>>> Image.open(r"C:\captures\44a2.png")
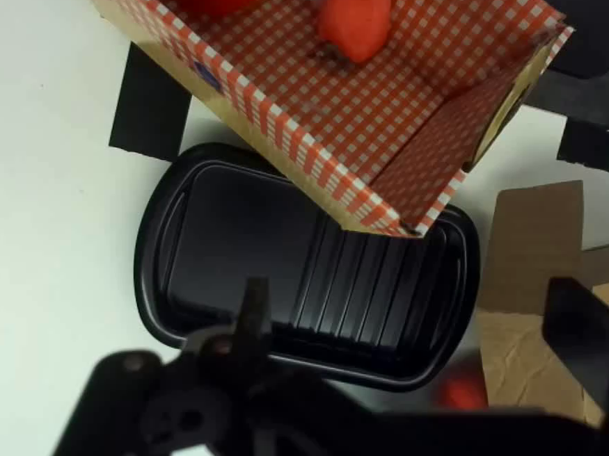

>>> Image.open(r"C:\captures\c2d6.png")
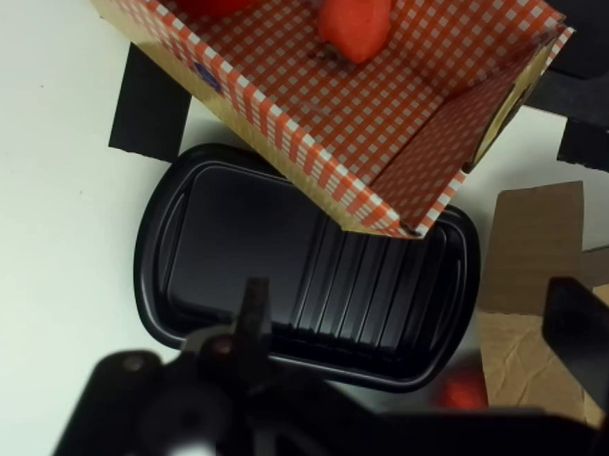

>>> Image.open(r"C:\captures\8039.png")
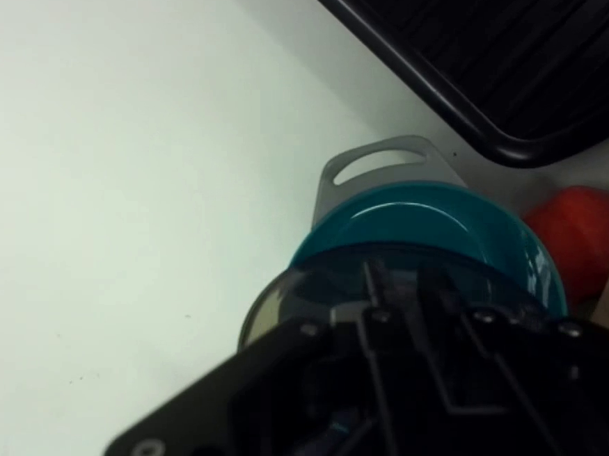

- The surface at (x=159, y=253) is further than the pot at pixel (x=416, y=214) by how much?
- approximately 9.7 centimetres
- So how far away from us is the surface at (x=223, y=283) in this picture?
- approximately 29.8 centimetres
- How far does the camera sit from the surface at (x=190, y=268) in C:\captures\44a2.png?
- approximately 39.7 centimetres
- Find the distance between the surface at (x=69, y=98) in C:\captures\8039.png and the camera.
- approximately 29.8 centimetres
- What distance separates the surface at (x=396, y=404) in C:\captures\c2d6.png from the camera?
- approximately 43.4 centimetres
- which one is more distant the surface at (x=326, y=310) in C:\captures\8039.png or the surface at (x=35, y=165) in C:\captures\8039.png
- the surface at (x=35, y=165) in C:\captures\8039.png
